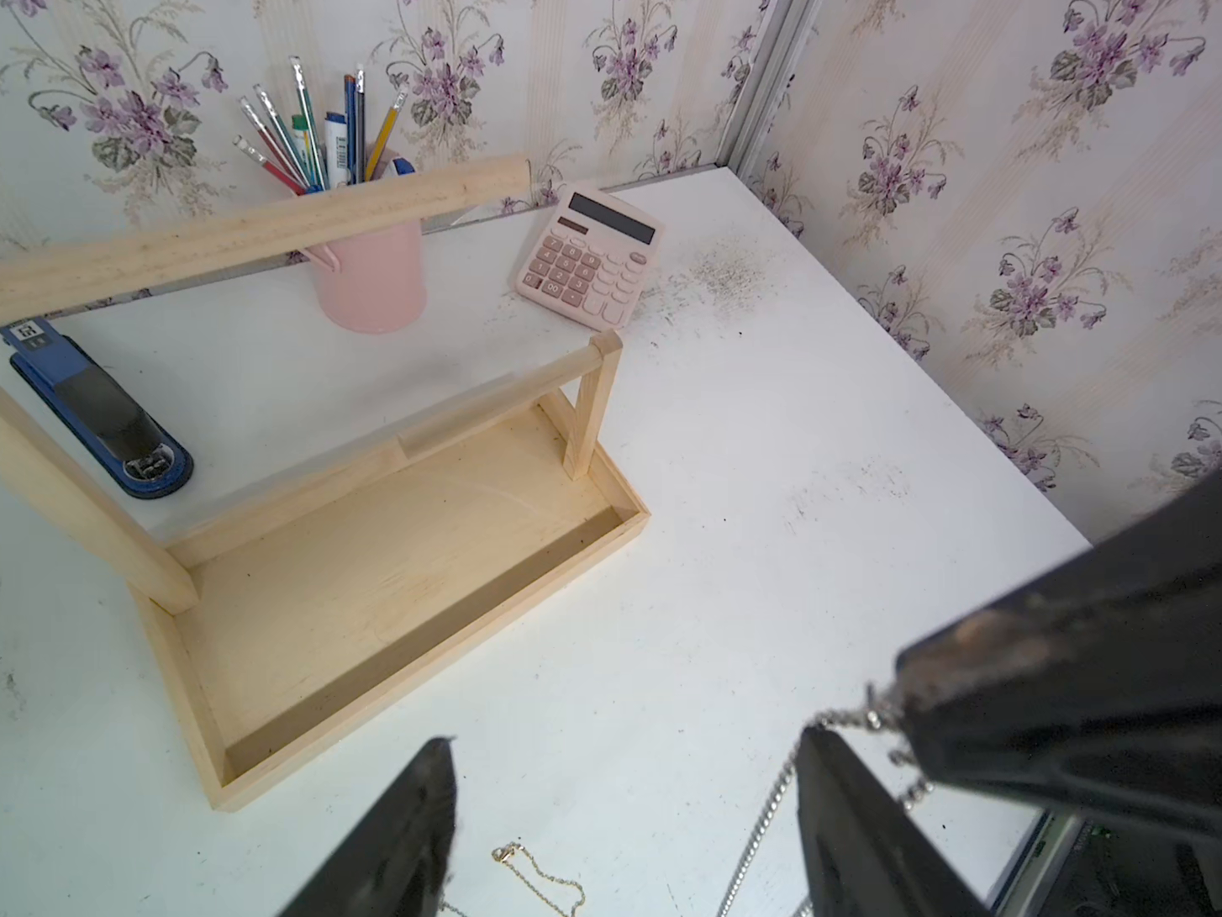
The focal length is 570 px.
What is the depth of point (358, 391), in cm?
47.1
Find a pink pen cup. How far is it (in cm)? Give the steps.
Position in the image: (370, 270)
Edges: (318, 297), (422, 271)
Size in pixels = √((422 − 318)² + (297 − 271)²) = 107 px
Real size ≈ 8.8 cm
Depth = focal length × real size / size in pixels = 570 × 8.8 / 107 = 46.9 cm
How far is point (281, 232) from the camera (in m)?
0.23
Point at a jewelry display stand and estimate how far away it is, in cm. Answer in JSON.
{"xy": [308, 606], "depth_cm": 37.6}
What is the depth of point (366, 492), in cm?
42.5
